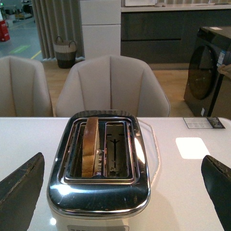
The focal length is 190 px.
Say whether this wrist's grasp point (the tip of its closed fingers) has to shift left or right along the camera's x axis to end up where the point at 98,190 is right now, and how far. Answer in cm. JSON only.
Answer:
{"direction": "left", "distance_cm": 2.7}

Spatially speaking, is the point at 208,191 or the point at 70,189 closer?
the point at 208,191

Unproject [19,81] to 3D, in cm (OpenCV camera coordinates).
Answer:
(-47.3, -17.0, 92.2)

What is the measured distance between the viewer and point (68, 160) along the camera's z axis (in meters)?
0.316

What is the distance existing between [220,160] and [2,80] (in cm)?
99.1

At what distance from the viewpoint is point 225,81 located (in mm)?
1594

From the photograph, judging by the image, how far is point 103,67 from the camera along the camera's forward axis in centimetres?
90.1

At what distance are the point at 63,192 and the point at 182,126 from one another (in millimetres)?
566

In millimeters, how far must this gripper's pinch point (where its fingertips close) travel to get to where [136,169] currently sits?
212

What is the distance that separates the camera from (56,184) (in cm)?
27.4

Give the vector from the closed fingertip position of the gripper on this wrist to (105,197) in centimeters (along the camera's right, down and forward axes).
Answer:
(-1.7, 8.8, 15.6)

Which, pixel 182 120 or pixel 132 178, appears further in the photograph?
pixel 182 120

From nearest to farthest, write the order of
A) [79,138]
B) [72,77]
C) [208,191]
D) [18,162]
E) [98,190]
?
[208,191] < [98,190] < [79,138] < [18,162] < [72,77]

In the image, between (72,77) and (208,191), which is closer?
(208,191)

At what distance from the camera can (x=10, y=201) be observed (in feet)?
0.224

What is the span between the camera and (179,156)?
591 mm

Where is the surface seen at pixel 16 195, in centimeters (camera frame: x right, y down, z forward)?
(-3.8, 3.1, 7.2)

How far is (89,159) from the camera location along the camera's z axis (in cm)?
29.6

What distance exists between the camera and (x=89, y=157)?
29.5cm

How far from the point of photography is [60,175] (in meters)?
0.288

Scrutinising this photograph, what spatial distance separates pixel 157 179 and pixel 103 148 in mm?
252

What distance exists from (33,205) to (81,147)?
0.276 meters

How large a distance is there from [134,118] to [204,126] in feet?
1.368

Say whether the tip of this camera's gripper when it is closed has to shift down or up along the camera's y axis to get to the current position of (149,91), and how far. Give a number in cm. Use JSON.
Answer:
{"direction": "up", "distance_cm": 13.0}

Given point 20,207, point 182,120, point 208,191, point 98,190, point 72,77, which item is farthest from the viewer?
point 72,77

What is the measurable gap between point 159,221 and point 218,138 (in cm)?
38.5

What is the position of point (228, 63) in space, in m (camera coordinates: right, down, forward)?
(0.909, -0.420, 1.573)
